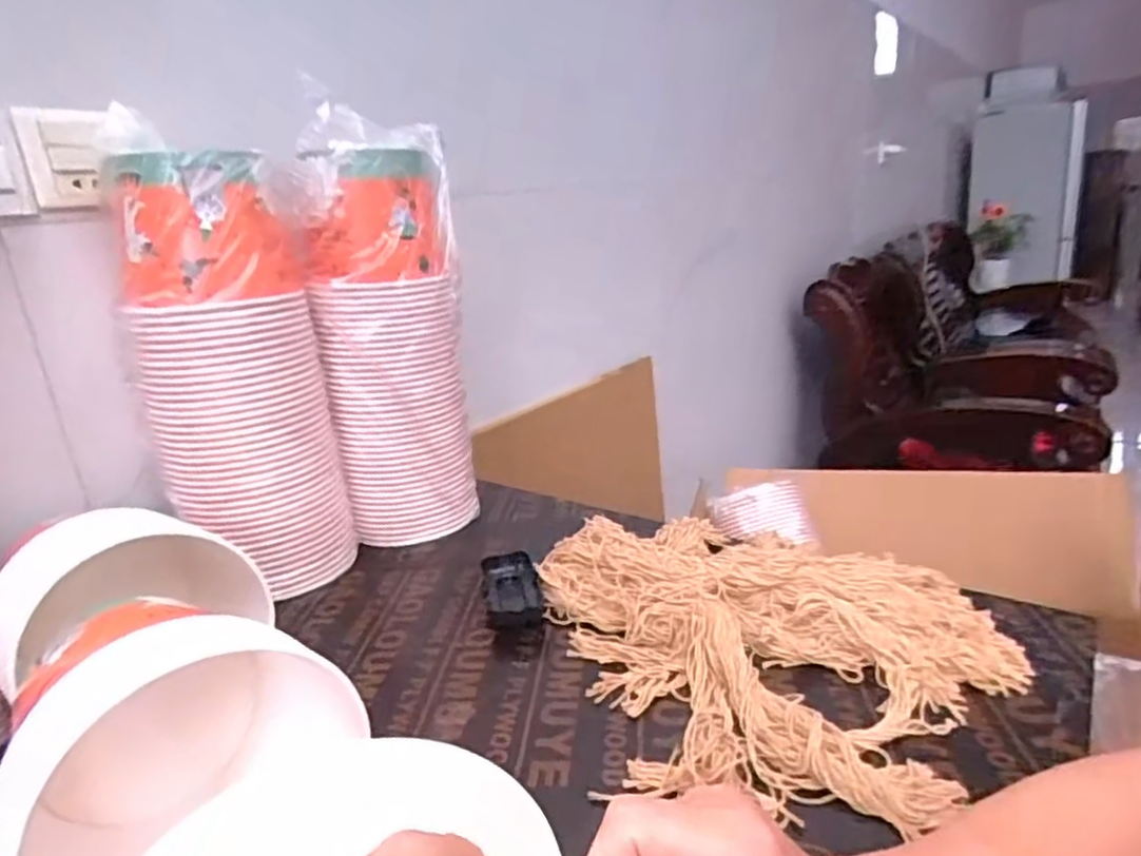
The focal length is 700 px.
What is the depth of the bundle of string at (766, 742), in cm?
56.9
